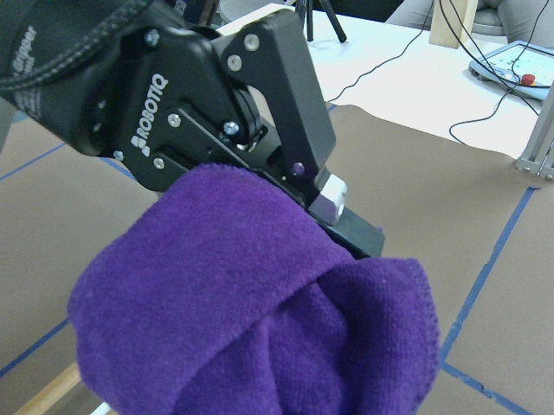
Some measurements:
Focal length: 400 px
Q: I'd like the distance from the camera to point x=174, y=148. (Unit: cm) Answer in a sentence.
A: The depth is 18.1 centimetres.
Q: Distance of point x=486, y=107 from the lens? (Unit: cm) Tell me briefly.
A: Estimated at 96.6 centimetres.
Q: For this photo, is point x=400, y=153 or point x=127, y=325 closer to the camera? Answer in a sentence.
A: Point x=127, y=325 sits closer.
